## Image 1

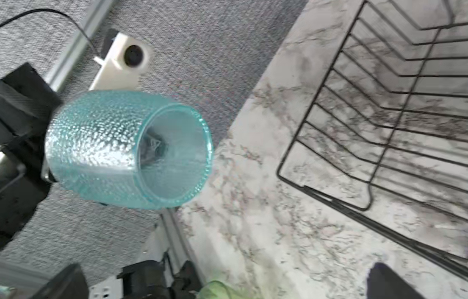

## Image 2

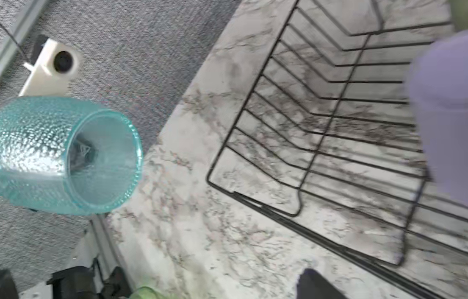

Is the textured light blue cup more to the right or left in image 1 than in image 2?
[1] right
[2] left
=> 1
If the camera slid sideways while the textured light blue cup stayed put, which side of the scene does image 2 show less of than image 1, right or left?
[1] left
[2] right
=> 1
